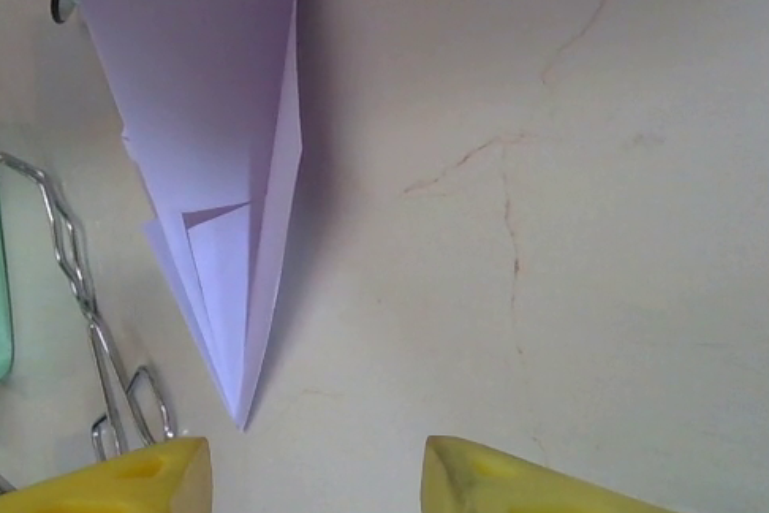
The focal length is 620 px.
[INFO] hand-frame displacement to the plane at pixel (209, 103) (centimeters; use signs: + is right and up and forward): [-3.8, 1.7, 15.3]
